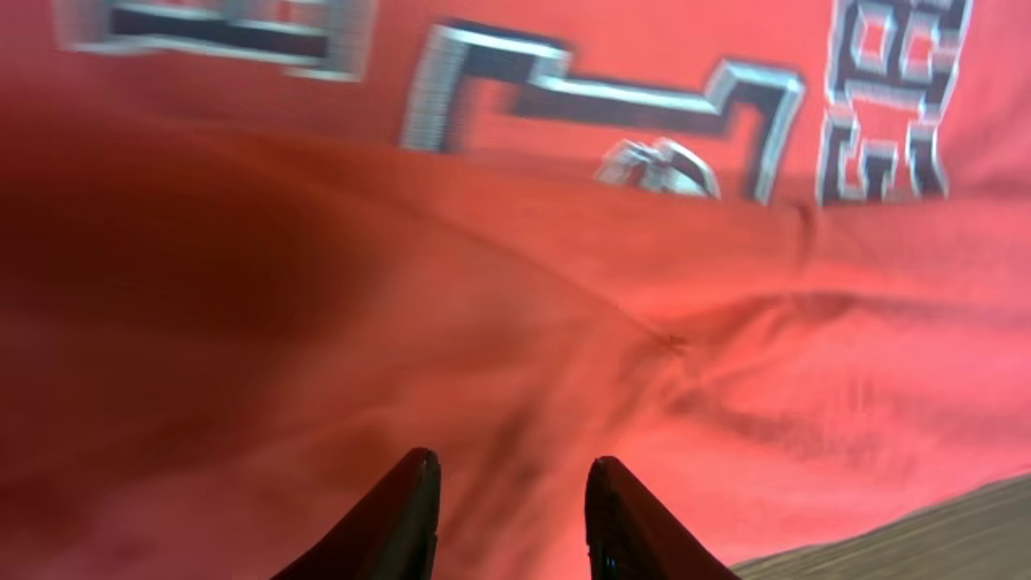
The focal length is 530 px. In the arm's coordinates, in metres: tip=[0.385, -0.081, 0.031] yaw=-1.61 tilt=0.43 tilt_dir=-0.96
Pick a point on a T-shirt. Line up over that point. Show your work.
T-shirt: pixel (306, 300)
Spot straight below the gripper: (459, 396)
Error right in the image ≈ -0.034 m
Error up in the image ≈ 0.027 m
Image right, in the arm's axes = (cos(yaw), sin(yaw)) = (cos(-1.61), sin(-1.61)) = (-0.039, -0.999)
Image up, in the arm's axes = (-sin(yaw), cos(yaw)) = (0.999, -0.039)
Move = error right × image right + error up × image up = -0.034 × (-0.039, -0.999) + 0.027 × (0.999, -0.039) = (0.028, 0.033) m
Goal = tip + move = (0.385, -0.081) + (0.028, 0.033) = (0.413, -0.048) m
Length of the move = √(0.028² + 0.033²) = 0.043 m
Lined up to begin with (within 0.02 m)? 0.043 ≥ 0.02, so no
